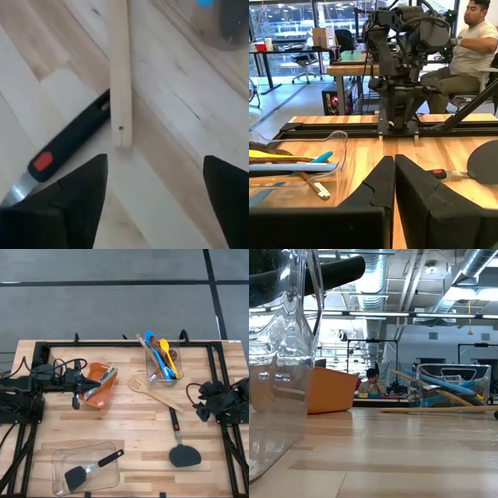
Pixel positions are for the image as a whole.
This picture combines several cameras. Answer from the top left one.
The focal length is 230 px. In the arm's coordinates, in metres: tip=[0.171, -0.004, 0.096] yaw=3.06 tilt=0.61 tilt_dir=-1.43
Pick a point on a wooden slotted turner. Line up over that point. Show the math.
Wooden slotted turner: pixel (119, 104)
Where the gripper would land: (164, 171)
Gap right in the image ≈ -0.040 m
Gap up in the image ≈ 0.063 m
Image right, in the arm's axes = (cos(yaw), sin(yaw)) = (cos(3.06), sin(3.06)) = (-0.997, 0.082)
Image up, in the arm's axes = (-sin(yaw), cos(yaw)) = (-0.082, -0.997)
Move = gap right × image right + gap up × image up = -0.040 × (-0.997, 0.082) + 0.063 × (-0.082, -0.997) = (0.035, -0.066) m
Target = tip + move = (0.171, -0.004) + (0.035, -0.066) = (0.206, -0.070) m
Length of the move = √(0.035² + (-0.066)²) = 0.075 m
Lined up before moving (within 0.02 m)? 0.075 ≥ 0.02, so no
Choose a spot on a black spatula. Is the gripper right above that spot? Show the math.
Black spatula: pixel (63, 152)
Where the gripper would land: (164, 171)
Gap right in the image ≈ -0.097 m
Gap up in the image ≈ 0.018 m
Image right, in the arm's axes = (cos(yaw), sin(yaw)) = (cos(3.06), sin(3.06)) = (-0.997, 0.082)
Image up, in the arm's axes = (-sin(yaw), cos(yaw)) = (-0.082, -0.997)
Move = gap right × image right + gap up × image up = -0.097 × (-0.997, 0.082) + 0.018 × (-0.082, -0.997) = (0.095, -0.026) m
Target = tip + move = (0.171, -0.004) + (0.095, -0.026) = (0.266, -0.030) m
Length of the move = √(0.095² + (-0.026)²) = 0.098 m
Lined up (within 0.02 m)? 0.098 ≥ 0.02, so no
